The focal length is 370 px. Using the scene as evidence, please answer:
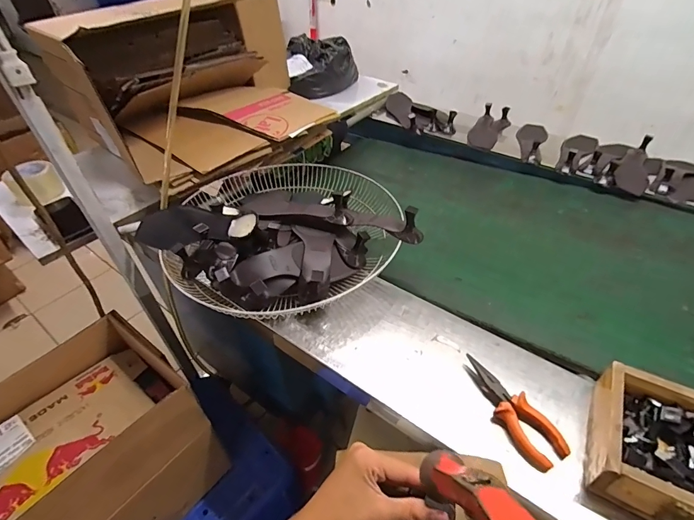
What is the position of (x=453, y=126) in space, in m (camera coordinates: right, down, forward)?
(0.316, -0.397, 1.103)

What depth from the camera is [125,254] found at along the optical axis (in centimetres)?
78.0

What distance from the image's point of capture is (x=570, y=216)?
0.837 metres

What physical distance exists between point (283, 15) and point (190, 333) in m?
2.013

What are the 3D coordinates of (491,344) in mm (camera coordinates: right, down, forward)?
(222, 129, 570)

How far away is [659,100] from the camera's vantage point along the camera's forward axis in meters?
1.470

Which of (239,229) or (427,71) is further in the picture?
(427,71)

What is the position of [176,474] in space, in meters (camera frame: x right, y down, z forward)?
(-0.338, 0.428, 0.739)

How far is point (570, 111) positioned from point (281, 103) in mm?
1350

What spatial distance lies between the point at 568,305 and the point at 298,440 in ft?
2.483

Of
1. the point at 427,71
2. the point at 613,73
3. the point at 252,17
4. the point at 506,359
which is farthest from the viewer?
the point at 427,71

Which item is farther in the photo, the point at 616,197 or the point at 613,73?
the point at 613,73

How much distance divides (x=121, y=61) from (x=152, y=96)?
16.2cm

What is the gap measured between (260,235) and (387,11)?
6.017ft

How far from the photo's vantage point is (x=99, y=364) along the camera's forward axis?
31.88 inches

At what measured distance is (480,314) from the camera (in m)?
0.652

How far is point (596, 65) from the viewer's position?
152.7cm

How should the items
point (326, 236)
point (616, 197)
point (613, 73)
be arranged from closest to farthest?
point (326, 236), point (616, 197), point (613, 73)

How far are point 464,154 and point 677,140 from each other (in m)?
1.058

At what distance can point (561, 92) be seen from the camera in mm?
1638

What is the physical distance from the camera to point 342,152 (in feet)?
3.901

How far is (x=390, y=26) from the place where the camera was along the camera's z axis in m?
1.949

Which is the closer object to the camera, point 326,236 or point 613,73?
point 326,236
